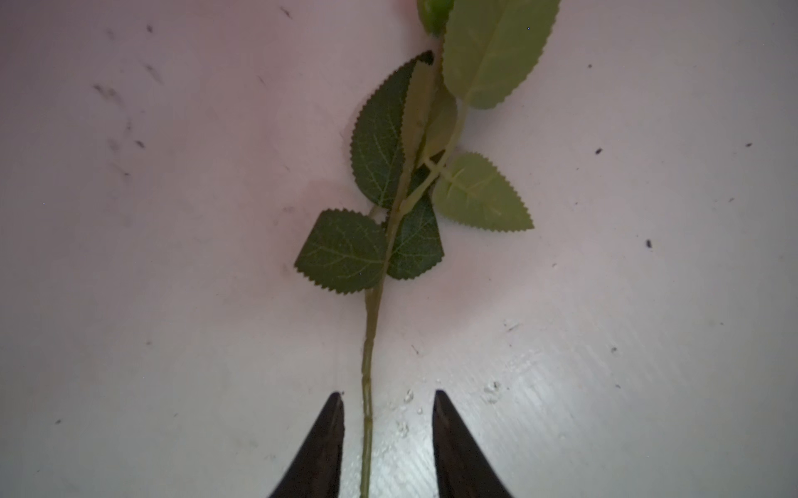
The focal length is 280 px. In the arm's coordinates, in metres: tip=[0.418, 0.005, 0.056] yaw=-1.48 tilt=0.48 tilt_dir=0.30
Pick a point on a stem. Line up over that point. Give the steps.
Stem: at (369, 388)
Where the gripper would land: (388, 360)
Gap right in the image ≈ -0.010 m
Gap up in the image ≈ -0.013 m
Image right, in the arm's axes = (cos(yaw), sin(yaw)) = (cos(-1.48), sin(-1.48)) = (0.091, -0.996)
Image up, in the arm's axes = (-sin(yaw), cos(yaw)) = (0.996, 0.091)
Move = gap right · image right + gap up · image up = -0.010 · (0.091, -0.996) + (-0.013) · (0.996, 0.091) = (-0.014, 0.009) m
Goal = tip + move = (0.418, 0.005) + (-0.014, 0.009) = (0.404, 0.014) m
Distance to move = √((-0.014)² + 0.009²) = 0.017 m
Lined up before moving (within 0.02 m)? 0.017 < 0.02, so yes
